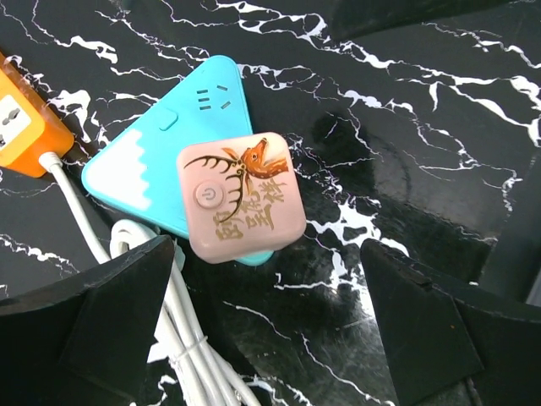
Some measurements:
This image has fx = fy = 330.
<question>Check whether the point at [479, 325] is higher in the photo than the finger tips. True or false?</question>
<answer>False.</answer>
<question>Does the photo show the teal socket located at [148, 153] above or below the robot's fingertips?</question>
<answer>The teal socket located at [148, 153] appears above the robot's fingertips in the photo.</answer>
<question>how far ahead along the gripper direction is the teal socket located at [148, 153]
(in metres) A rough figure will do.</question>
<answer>Looking down the gripper's axis, the fingertips are behind the teal socket located at [148, 153] by 0.09 metres.</answer>
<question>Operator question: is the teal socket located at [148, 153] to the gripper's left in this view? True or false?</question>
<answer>true</answer>
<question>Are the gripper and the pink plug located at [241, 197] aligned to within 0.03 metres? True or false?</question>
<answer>true</answer>
